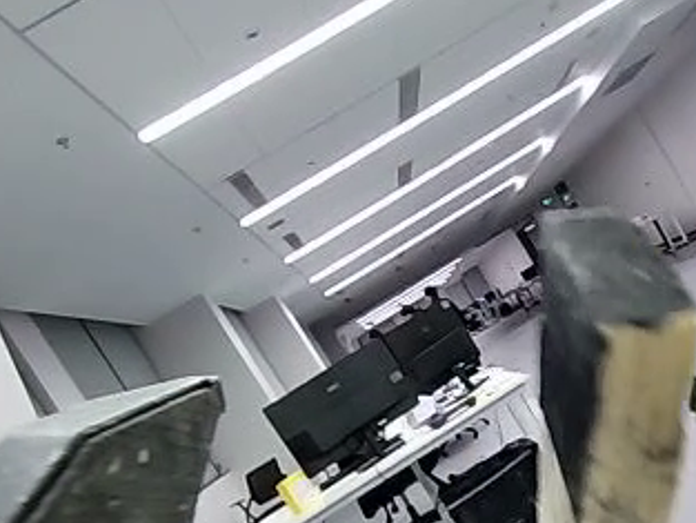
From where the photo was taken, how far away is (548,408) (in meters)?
0.093

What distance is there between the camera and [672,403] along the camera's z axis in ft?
0.232

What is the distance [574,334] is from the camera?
0.254 feet

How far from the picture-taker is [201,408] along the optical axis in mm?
95

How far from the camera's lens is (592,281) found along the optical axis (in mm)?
77

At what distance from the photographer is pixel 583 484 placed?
81 mm

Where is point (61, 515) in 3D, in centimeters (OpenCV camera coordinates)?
(-2.8, 2.5, 6.9)

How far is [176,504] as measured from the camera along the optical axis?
0.088 meters

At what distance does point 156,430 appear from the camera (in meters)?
0.086

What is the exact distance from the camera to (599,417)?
0.074 meters
